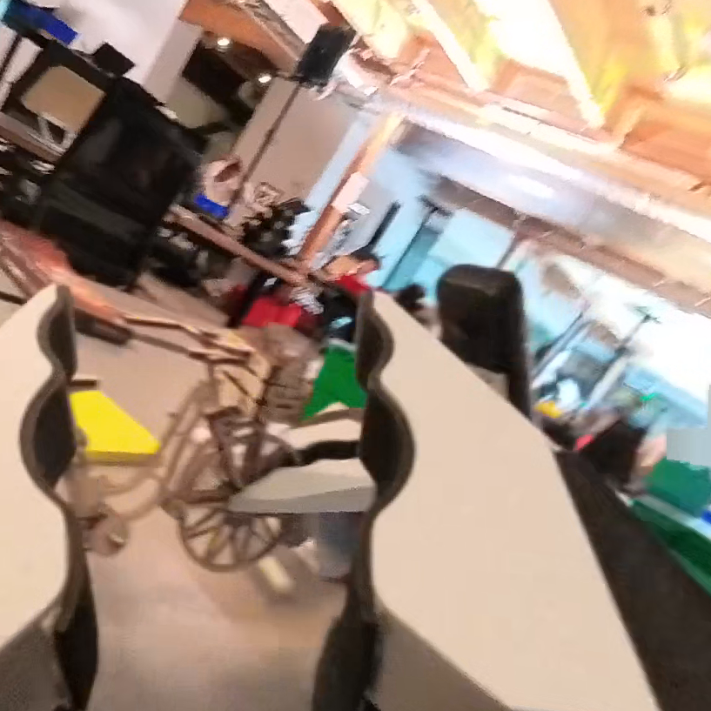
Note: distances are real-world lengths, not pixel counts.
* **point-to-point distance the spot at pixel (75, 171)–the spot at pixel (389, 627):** 94 inches
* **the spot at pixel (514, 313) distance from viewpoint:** 14 inches
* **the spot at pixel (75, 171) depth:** 86 inches
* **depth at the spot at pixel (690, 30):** 211 inches
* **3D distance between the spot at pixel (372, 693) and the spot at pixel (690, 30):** 242 inches
